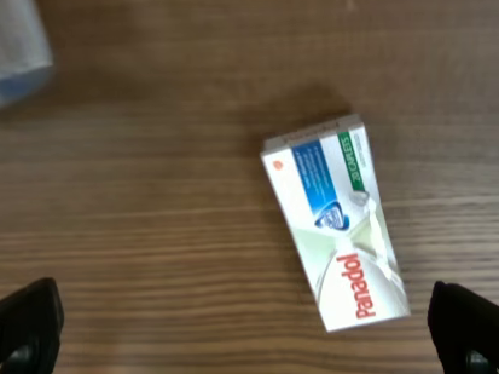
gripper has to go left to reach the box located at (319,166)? no
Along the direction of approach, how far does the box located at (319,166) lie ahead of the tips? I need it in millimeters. approximately 99 millimeters
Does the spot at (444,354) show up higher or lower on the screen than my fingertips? lower
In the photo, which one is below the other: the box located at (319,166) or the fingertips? the fingertips
